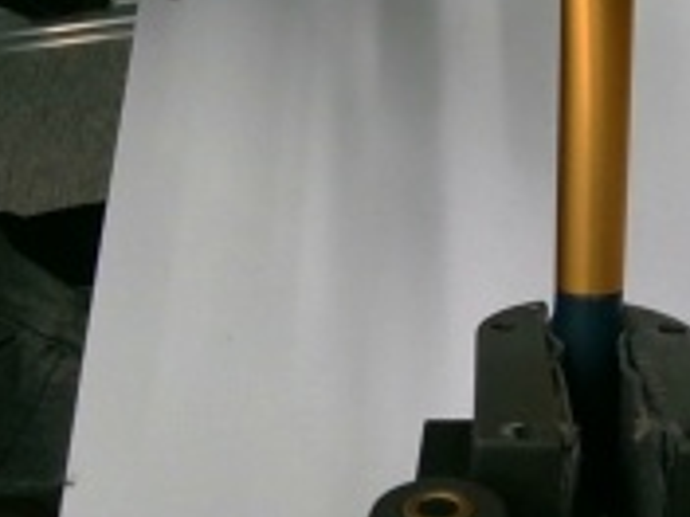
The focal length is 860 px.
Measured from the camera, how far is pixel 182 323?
270mm

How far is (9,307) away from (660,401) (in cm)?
35.5

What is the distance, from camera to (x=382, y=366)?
244 millimetres

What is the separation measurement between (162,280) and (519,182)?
115mm

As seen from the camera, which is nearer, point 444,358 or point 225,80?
point 444,358

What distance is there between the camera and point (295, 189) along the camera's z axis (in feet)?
0.934

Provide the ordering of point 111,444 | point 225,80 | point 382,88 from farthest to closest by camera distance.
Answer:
point 225,80
point 382,88
point 111,444

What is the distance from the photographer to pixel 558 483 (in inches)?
2.83

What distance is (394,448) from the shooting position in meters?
0.230

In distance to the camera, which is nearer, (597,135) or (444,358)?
(597,135)

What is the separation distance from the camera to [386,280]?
0.845 ft

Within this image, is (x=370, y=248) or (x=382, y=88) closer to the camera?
(x=370, y=248)

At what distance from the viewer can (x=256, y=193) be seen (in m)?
0.288

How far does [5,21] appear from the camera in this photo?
1.437 metres

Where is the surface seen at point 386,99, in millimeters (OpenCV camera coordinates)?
(15, -54, 294)

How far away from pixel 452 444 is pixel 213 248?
0.659 feet

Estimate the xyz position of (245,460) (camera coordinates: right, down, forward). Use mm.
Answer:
(-27, 56, 240)

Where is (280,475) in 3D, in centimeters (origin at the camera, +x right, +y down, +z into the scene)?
(-1.7, 5.9, 23.5)

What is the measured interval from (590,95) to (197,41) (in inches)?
10.40

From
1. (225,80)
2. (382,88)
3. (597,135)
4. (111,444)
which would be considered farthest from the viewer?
(225,80)

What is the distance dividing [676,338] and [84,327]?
1.062 ft

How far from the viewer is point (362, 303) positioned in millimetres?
256

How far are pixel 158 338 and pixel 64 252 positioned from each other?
17.7 centimetres
